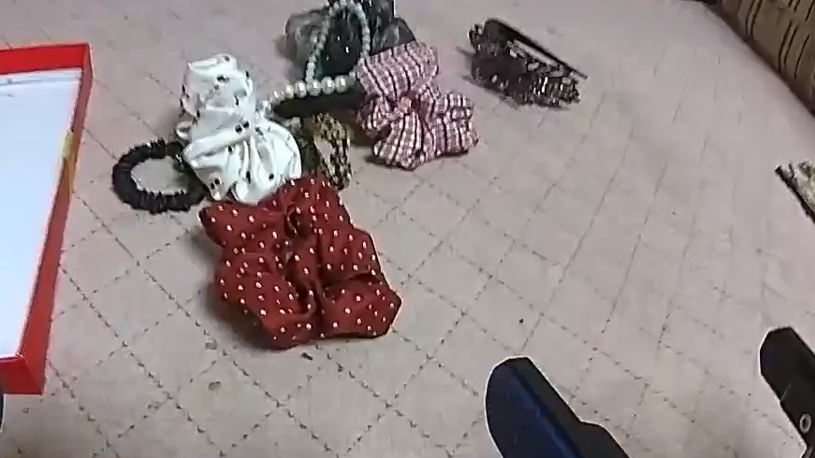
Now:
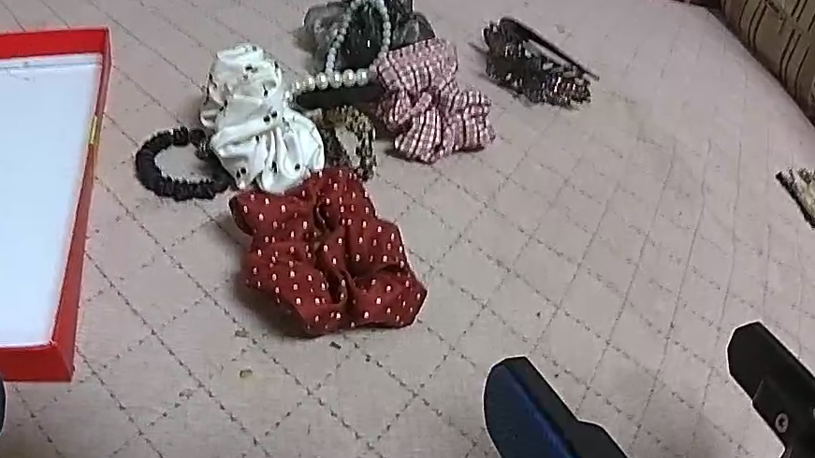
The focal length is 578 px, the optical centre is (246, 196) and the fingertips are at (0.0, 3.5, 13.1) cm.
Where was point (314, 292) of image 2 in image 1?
[280, 303]
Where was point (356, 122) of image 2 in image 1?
[331, 130]
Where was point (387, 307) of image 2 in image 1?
[357, 317]
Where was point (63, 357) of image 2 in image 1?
[34, 370]
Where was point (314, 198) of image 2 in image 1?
[285, 208]
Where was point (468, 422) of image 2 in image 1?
[444, 434]
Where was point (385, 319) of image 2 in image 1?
[356, 329]
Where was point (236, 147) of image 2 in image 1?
[209, 158]
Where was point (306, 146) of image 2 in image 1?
[281, 155]
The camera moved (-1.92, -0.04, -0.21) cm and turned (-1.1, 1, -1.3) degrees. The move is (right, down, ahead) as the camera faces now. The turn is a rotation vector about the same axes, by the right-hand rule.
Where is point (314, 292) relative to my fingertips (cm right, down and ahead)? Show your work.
In image 1: (280, 303)
Lens distortion: small
With the camera's turn undone = (280, 303) rotated by (1.1, -1, 1.3) degrees = (267, 292)
Parallax in x = 267 - 314 = -47 px
Pixels from centre = 267 - 246 = 21 px
Depth = (focal length * move right - pixels from centre * move ahead) / parallax = (578 * (-1.92) - 21 * (-0.21)) / (-47) = (-1109.76 - (-4.41)) / (-47) = -1105.35 / (-47) = 23.5 cm
Right of the camera = (x - centre x) * depth / focal length = (314 - 246) * 23.5 / 578 = 2.8 cm
Down from the camera = (y - centre y) * depth / focal length = (292 - 196) * 23.5 / 578 = 3.9 cm
Offset = (right, down, depth) - fingertips = (2.8, 3.9, 23.5) - (0.0, 3.5, 13.1) = (2.8, 0.4, 10.4) cm
Between the fingers? no
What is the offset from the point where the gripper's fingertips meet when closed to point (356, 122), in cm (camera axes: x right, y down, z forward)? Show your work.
In image 1: (331, 130)
Lens distortion: small
With the camera's turn undone = (331, 130) rotated by (1.1, -1, 1.3) degrees = (323, 121)
Parallax in x = 323 - 356 = -33 px
Pixels from centre = 323 - 246 = 77 px
Depth = (focal length * move right - pixels from centre * move ahead) / parallax = (578 * (-1.92) - 77 * (-0.21)) / (-33) = (-1109.76 - (-16.17)) / (-33) = -1093.59 / (-33) = 33.1 cm
Right of the camera = (x - centre x) * depth / focal length = (356 - 246) * 33.1 / 578 = 6.3 cm
Down from the camera = (y - centre y) * depth / focal length = (122 - 196) * 33.1 / 578 = -4.2 cm
Offset = (right, down, depth) - fingertips = (6.3, -4.2, 33.1) - (0.0, 3.5, 13.1) = (6.3, -7.7, 20.0) cm
Between the fingers? no
